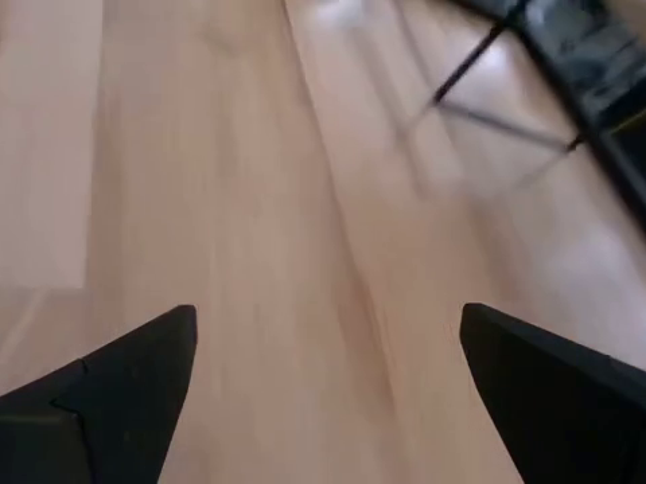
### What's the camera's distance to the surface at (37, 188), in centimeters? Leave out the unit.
17.9

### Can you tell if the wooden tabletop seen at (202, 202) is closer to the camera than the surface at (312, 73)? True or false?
True

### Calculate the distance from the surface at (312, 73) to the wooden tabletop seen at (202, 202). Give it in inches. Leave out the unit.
6.5

